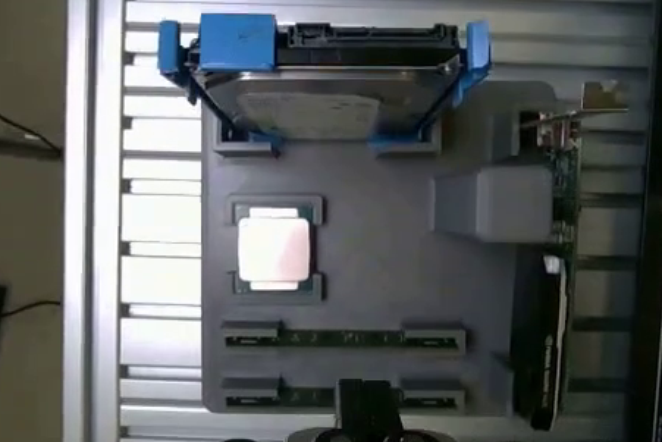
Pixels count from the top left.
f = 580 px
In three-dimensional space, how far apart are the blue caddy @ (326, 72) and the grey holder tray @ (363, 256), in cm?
About 16.6 centimetres

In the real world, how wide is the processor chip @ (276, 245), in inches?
About 1.7 inches

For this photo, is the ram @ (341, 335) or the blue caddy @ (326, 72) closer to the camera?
The blue caddy

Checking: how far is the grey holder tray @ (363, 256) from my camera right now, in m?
About 0.357 metres

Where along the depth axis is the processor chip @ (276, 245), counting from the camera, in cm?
About 34.4 centimetres

